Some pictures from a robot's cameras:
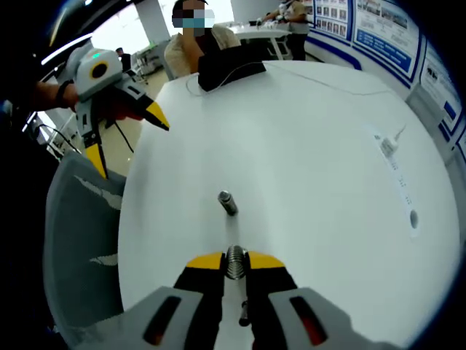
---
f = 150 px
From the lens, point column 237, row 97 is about 348 millimetres away.
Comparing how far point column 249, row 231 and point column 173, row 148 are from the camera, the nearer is point column 249, row 231.
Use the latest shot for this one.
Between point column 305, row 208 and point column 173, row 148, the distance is 266 millimetres.
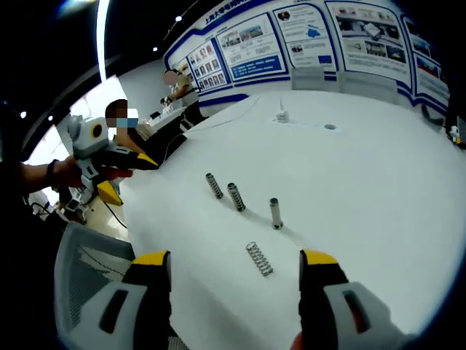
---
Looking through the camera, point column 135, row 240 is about 282 millimetres away.
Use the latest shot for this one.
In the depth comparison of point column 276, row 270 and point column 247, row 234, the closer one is point column 276, row 270.
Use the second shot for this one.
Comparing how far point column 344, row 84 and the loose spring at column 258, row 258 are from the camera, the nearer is the loose spring at column 258, row 258.
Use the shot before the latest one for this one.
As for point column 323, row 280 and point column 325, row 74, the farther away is point column 325, row 74.
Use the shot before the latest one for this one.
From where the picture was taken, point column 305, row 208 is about 201 millimetres away.
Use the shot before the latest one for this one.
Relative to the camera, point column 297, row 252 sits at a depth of 174 millimetres.
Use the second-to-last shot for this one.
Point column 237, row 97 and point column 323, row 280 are 412 millimetres apart.
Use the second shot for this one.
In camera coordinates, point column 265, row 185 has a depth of 294 millimetres.
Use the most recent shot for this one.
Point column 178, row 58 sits 2864 millimetres from the camera.
